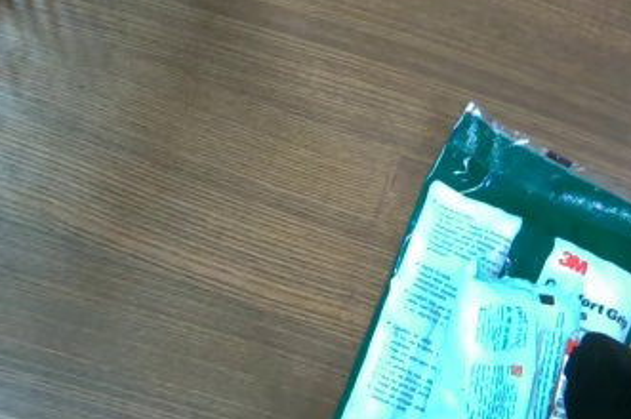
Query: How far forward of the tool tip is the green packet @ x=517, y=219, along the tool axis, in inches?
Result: Approx. 8.1 inches.
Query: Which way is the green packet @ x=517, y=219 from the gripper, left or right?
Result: Right.
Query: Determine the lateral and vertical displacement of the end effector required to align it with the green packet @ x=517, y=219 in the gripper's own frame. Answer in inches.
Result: 5.6 inches right, 4.0 inches down.
